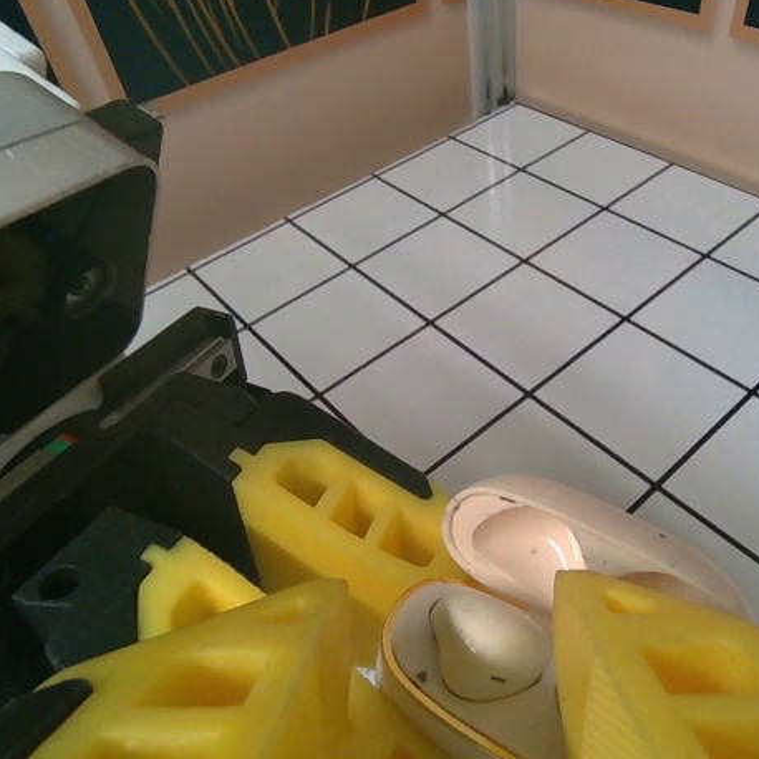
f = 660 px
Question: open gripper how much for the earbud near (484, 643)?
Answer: 0.016 m

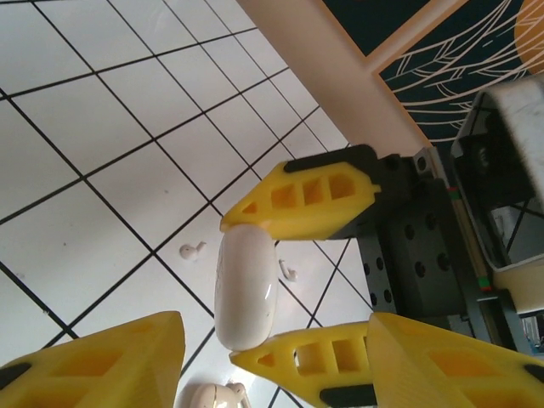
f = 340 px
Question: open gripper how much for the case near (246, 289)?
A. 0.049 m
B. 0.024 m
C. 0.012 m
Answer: B. 0.024 m

